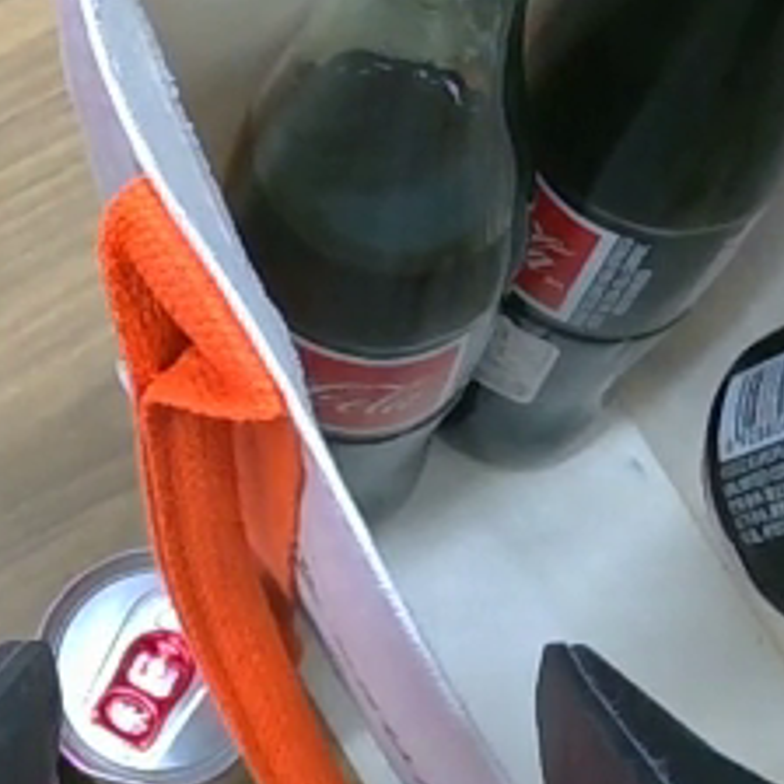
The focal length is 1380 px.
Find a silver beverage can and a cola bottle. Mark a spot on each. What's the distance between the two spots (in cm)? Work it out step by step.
Silver beverage can: at (145, 733), depth ≈ 28.3 cm
Cola bottle: at (379, 180), depth ≈ 22.8 cm
Difference across the image ≈ 11.2 cm
Depth difference = 28.3 − 22.8 = 5.5 cm
Total distance = √(difference across the image² + depth difference²) = √(11.2² + 5.5²) = 12.5 cm
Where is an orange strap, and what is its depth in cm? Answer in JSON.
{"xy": [222, 470], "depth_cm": 20.4}
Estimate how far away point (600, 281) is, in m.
0.301
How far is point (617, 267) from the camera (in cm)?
29.5
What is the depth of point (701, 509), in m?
0.436
